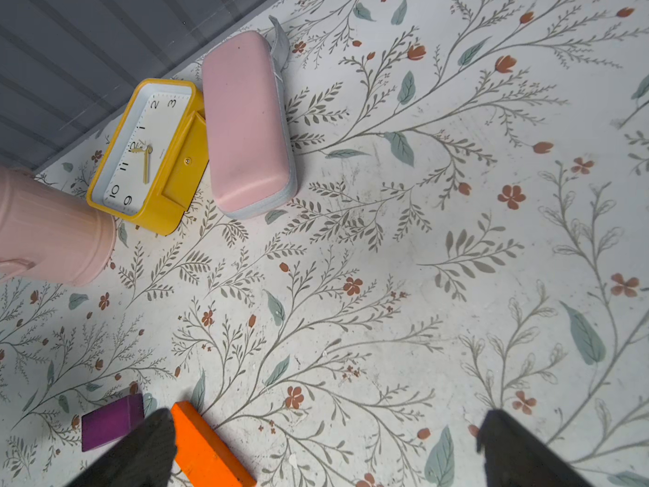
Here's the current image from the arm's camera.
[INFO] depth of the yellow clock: 13 inches.
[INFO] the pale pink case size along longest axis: 7 inches.
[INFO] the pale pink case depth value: 11 inches.
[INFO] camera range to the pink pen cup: 11 inches.
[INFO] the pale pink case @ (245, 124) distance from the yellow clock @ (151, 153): 5 inches.
